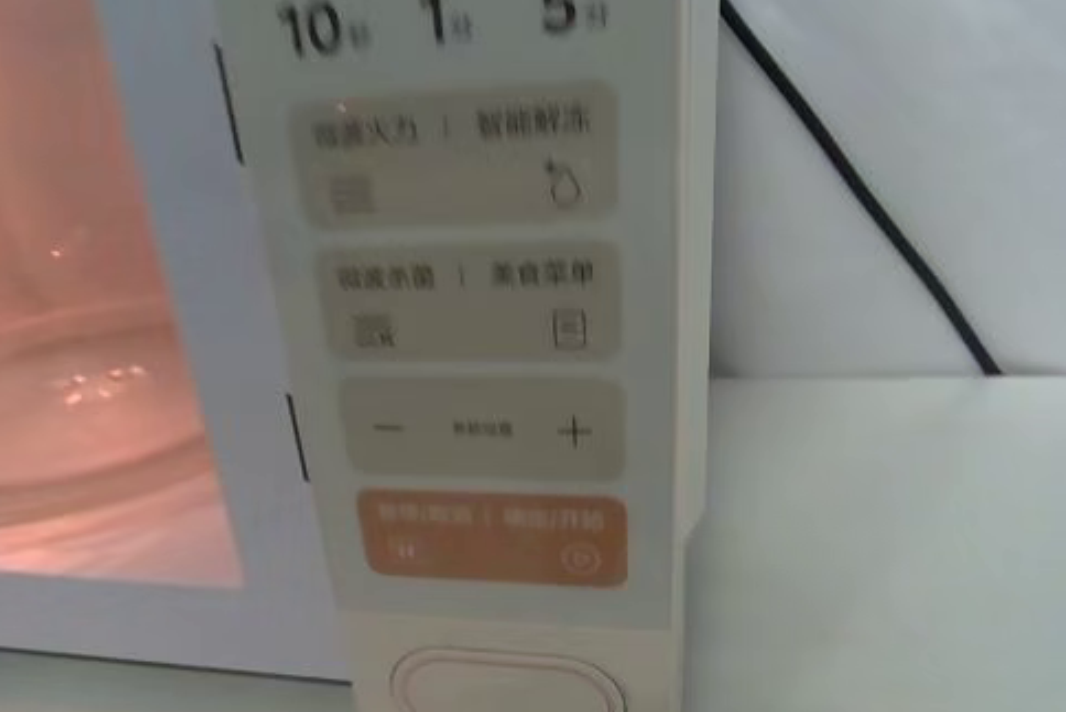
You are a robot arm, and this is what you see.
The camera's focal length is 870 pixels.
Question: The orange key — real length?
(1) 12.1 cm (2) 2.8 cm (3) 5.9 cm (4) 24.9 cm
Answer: 3

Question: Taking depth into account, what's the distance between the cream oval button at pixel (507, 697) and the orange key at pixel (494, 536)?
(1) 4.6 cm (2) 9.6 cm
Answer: 1

